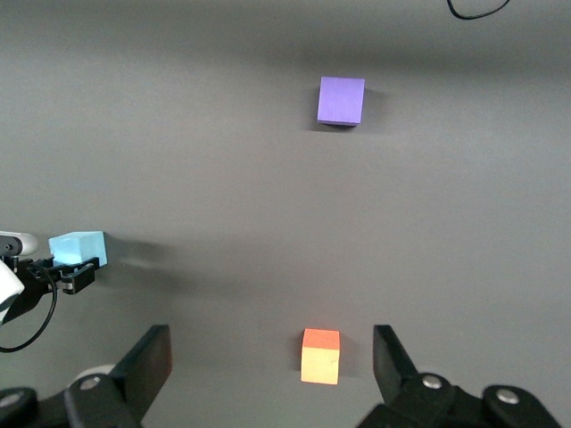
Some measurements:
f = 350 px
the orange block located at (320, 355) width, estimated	2.5 inches
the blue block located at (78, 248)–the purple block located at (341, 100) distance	19.0 inches
